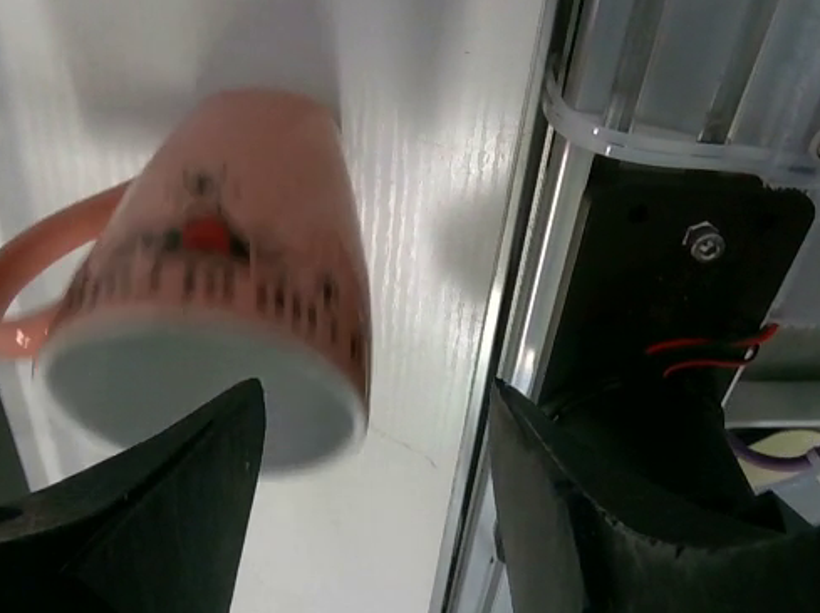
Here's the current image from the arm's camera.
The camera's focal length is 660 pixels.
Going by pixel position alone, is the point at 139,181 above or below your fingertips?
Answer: above
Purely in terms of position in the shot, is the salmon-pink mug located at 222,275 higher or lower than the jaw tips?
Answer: higher
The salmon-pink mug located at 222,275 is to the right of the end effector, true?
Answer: no
